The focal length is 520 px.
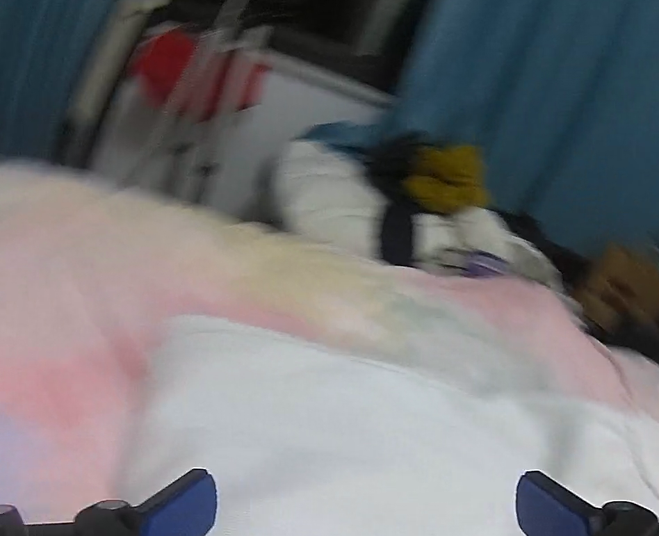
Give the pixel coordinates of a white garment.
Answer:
(376,446)

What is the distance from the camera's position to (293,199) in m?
1.277

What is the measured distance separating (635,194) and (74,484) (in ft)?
6.719

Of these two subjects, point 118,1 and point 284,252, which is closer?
point 284,252

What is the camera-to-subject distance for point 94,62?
133.3cm

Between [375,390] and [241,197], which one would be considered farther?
[241,197]

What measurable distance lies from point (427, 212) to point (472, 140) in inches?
20.26

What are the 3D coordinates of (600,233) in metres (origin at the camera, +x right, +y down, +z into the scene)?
(1.031, -0.162, 1.821)

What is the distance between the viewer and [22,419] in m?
0.285

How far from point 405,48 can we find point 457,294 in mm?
1400

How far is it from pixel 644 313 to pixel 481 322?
128.7 cm

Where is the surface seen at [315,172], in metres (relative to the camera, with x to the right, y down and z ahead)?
(-0.039, -0.252, 1.366)

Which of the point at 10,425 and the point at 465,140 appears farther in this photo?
the point at 465,140

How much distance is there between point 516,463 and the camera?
29.8 cm

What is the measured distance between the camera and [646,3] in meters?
1.487

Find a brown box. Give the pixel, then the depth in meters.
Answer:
(626, 286), 1.609 meters

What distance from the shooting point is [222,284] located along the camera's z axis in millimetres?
529

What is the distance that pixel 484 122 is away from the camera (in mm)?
1694

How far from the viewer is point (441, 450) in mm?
292
